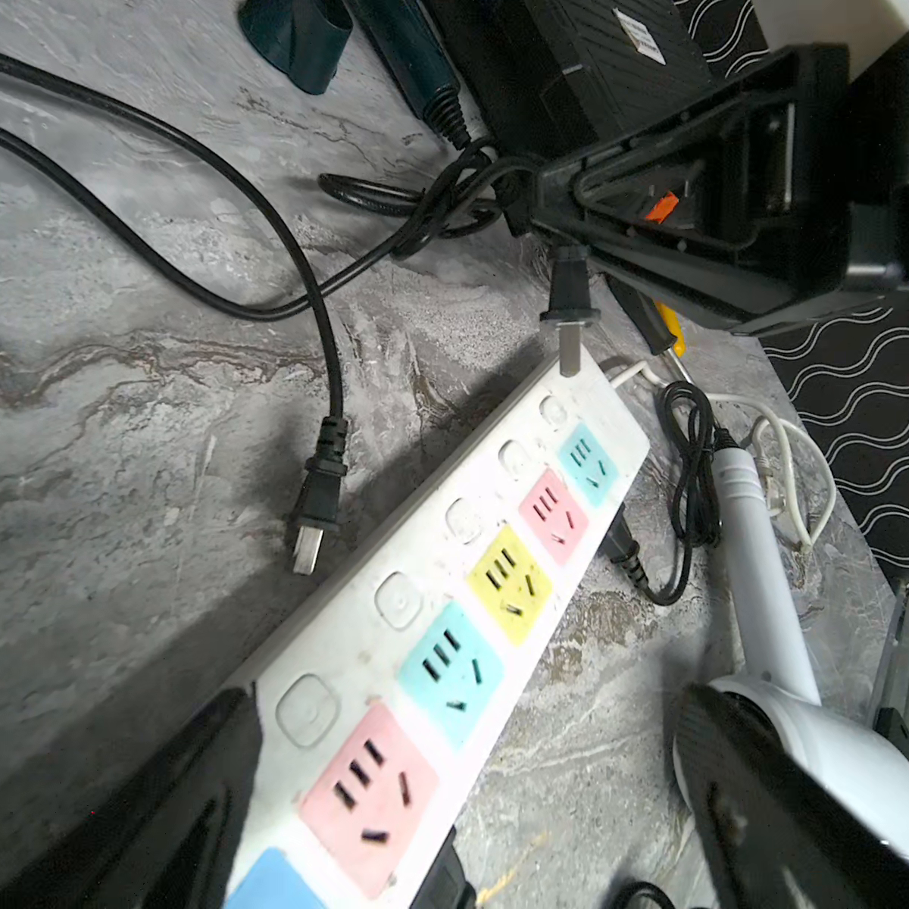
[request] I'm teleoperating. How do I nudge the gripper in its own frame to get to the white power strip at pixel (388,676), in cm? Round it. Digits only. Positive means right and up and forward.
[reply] [-3, -5, 5]
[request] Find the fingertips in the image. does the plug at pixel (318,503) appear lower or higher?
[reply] higher
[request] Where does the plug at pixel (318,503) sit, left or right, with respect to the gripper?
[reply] left
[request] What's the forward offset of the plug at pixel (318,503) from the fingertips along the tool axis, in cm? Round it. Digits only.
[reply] 9
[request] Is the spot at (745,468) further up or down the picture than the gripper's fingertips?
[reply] up
